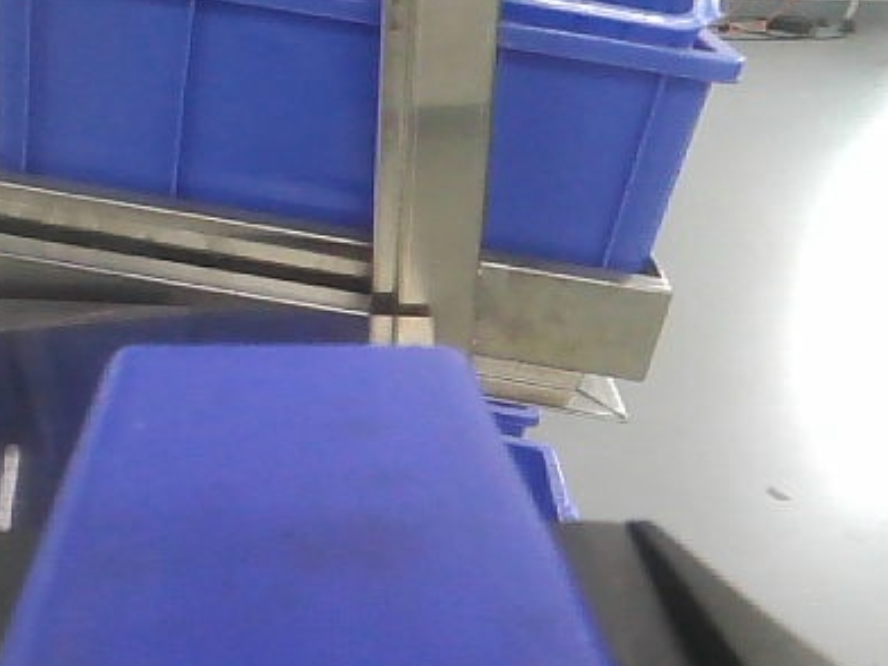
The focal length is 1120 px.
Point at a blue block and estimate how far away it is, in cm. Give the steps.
Position in the image: (302, 649)
Edge pixels: (19, 611), (585, 611)
Size in pixels = 585 − 19 = 566 px
Actual size ≈ 3.8 cm
Depth = focal length × actual size ÷ size in pixels = 1120 × 3.8 ÷ 566 = 7.5 cm
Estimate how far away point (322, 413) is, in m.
0.102
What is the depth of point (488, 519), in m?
0.086
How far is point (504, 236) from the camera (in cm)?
73.0
